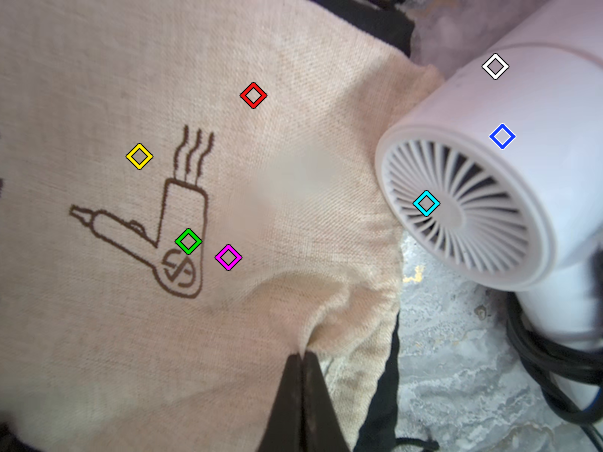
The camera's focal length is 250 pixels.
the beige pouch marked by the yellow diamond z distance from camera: 11 cm
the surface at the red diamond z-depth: 10 cm
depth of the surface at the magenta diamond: 11 cm
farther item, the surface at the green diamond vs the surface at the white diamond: the surface at the green diamond
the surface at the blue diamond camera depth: 6 cm
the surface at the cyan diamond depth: 9 cm
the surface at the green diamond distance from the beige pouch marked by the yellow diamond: 4 cm
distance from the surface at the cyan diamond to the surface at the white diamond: 4 cm
